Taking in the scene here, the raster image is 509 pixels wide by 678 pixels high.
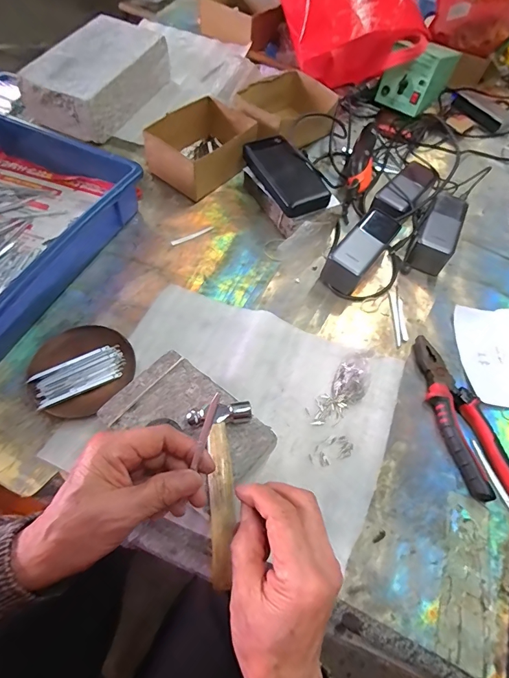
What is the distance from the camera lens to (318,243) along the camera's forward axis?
1.862ft

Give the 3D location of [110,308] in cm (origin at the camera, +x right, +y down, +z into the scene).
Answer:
(-19.1, -4.0, 51.3)

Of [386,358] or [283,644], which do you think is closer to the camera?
[283,644]

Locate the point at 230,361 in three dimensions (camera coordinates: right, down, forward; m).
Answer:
(-0.030, 0.029, 0.479)

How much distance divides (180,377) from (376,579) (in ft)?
0.915

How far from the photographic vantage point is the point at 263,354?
48.7 cm

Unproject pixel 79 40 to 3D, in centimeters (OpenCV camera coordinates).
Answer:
(-30.2, -51.7, 66.8)

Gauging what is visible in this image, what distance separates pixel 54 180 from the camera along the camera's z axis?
2.020 feet

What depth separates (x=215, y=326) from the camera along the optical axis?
19.73 inches

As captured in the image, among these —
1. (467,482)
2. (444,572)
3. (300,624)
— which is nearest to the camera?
(300,624)

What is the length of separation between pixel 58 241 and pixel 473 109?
819mm

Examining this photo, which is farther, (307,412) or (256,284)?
(256,284)

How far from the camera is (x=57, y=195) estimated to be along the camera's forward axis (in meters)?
0.596

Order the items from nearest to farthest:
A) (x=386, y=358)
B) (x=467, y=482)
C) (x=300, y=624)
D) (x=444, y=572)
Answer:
(x=300, y=624) → (x=444, y=572) → (x=467, y=482) → (x=386, y=358)

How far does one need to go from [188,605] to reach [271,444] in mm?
216

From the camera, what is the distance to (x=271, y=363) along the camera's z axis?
0.484 metres

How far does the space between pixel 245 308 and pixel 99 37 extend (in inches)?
22.19

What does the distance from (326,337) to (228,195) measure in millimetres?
295

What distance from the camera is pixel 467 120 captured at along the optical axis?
2.505ft

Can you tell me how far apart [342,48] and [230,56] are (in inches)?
9.98

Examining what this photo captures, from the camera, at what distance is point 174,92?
0.766 meters

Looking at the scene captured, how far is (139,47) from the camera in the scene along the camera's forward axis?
2.182 ft

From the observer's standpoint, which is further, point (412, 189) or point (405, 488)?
point (412, 189)
